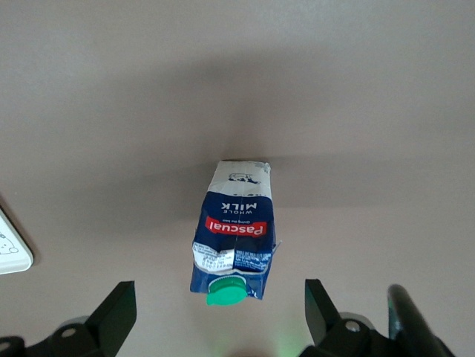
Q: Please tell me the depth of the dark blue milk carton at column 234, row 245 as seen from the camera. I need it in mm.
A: That's 236 mm.
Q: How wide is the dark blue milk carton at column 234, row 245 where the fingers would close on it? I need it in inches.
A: 2.7 in or so.
